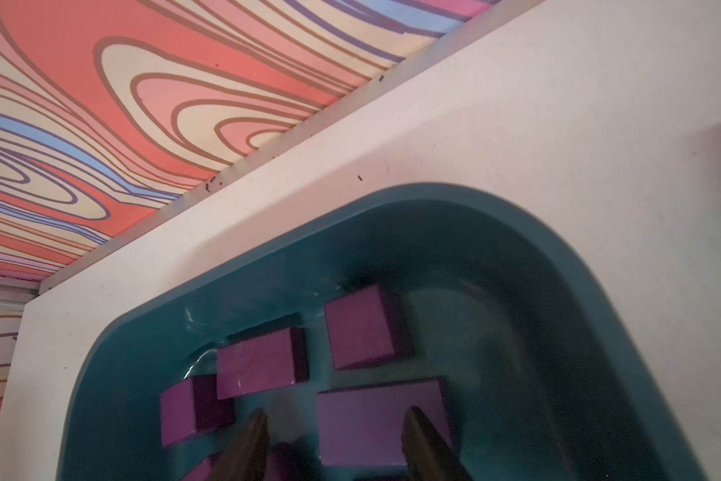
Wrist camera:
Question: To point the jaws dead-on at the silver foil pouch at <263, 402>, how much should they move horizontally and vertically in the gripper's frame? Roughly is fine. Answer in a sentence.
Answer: I don't see any silver foil pouch in this image.

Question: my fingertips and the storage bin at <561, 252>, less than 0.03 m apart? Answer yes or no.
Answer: No

